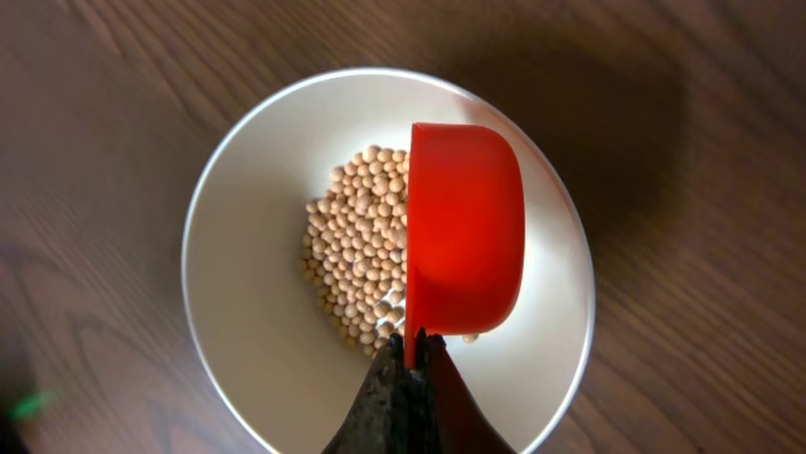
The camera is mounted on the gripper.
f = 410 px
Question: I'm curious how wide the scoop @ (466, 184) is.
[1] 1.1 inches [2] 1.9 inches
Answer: [1]

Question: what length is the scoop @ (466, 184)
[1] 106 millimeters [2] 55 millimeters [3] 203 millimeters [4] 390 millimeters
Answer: [2]

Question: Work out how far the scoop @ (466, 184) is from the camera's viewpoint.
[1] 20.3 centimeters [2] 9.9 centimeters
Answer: [2]

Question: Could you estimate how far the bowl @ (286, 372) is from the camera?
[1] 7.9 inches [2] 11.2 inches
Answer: [1]

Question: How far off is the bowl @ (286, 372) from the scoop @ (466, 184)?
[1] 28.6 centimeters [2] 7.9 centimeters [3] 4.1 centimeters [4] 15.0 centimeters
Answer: [4]

